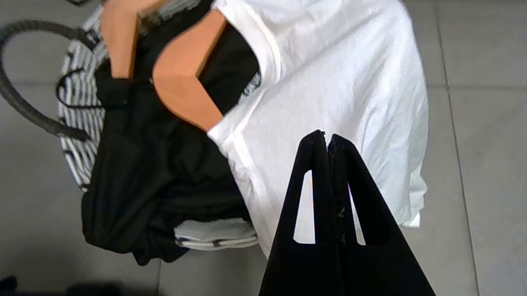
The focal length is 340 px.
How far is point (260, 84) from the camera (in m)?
0.37
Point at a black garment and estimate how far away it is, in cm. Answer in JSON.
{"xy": [163, 184], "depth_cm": 32.3}
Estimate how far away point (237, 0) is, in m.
0.36
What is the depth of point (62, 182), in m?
0.67
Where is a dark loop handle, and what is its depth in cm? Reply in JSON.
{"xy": [10, 31], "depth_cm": 32.5}
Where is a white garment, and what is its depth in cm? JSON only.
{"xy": [318, 18], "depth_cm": 35.1}
